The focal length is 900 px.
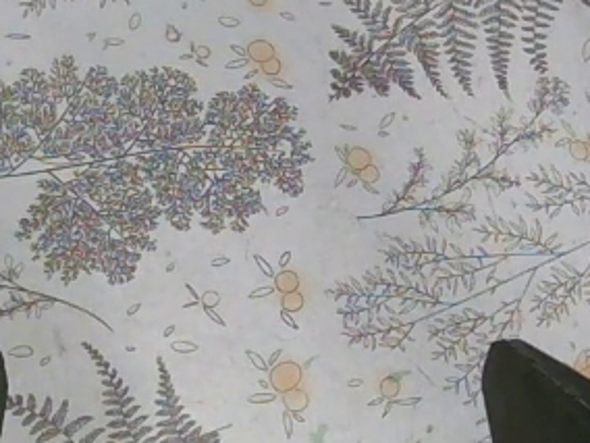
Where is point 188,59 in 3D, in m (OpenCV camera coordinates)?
(-0.043, -0.065, 0.359)

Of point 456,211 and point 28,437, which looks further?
point 456,211

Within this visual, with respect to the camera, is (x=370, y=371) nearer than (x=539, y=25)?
Yes

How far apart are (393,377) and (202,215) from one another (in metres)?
0.099

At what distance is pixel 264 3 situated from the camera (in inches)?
14.71

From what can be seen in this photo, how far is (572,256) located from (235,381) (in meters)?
0.158

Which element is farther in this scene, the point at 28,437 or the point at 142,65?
the point at 142,65

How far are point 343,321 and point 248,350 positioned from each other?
41 mm

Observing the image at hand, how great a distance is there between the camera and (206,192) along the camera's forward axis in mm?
349

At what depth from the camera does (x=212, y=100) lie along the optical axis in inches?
14.10

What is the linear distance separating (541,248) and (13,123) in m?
0.223

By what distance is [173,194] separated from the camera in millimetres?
346

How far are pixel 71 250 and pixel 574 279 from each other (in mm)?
212

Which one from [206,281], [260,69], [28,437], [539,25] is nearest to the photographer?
[28,437]

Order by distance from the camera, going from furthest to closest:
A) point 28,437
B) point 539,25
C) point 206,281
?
point 539,25, point 206,281, point 28,437

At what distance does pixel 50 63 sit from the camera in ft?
1.123

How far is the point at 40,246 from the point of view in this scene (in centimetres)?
32.7

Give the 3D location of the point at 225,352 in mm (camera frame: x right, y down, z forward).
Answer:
(-27, 50, 338)

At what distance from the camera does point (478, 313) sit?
0.372m

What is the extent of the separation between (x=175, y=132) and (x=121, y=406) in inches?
4.23

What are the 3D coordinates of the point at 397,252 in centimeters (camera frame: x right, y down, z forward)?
(4.2, 1.3, 36.7)

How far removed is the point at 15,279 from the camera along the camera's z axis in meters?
0.322

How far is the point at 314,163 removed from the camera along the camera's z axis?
365 millimetres
